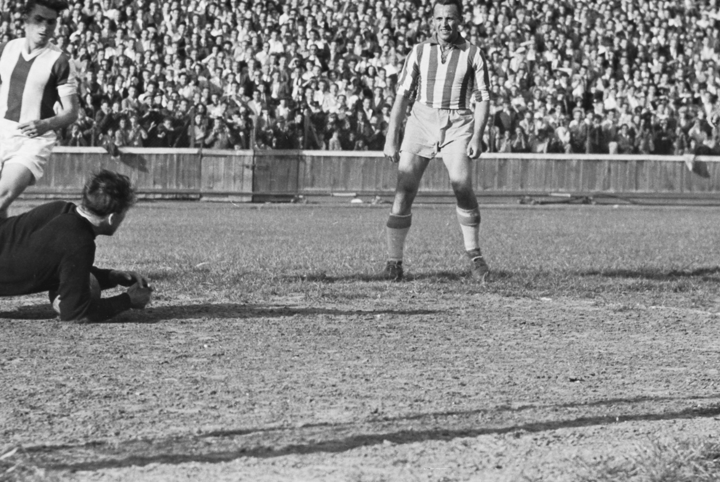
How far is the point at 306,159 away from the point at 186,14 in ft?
14.9

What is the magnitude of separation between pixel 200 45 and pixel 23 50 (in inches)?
716

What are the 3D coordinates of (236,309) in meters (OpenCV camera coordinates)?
(-0.74, 0.41, 7.95)

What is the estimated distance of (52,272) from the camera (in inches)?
268

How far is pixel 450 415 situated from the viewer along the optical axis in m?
4.89

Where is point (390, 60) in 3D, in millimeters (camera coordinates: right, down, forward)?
(645, -3784, 27682)

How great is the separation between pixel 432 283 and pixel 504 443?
17.0ft

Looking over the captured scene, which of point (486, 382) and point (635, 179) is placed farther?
point (635, 179)

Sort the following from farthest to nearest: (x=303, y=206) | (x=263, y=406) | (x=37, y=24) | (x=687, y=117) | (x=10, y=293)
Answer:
1. (x=687, y=117)
2. (x=303, y=206)
3. (x=37, y=24)
4. (x=10, y=293)
5. (x=263, y=406)

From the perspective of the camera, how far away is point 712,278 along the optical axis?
10619 millimetres

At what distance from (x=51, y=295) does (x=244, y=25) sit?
2085 centimetres

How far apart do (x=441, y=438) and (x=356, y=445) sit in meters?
0.31

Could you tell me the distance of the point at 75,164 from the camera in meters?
23.3

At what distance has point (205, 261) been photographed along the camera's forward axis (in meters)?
11.2

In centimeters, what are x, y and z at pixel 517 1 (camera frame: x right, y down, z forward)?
(380, -579, 3203)

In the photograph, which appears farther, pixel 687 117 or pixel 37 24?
pixel 687 117

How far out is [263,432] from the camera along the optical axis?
455 cm

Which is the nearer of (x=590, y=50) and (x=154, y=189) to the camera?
(x=154, y=189)

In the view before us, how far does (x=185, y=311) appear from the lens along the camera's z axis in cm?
775

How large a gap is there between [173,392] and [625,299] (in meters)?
4.56

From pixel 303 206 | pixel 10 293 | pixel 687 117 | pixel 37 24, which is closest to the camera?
pixel 10 293

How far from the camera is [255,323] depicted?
7.31 metres

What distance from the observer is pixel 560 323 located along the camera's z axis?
302 inches
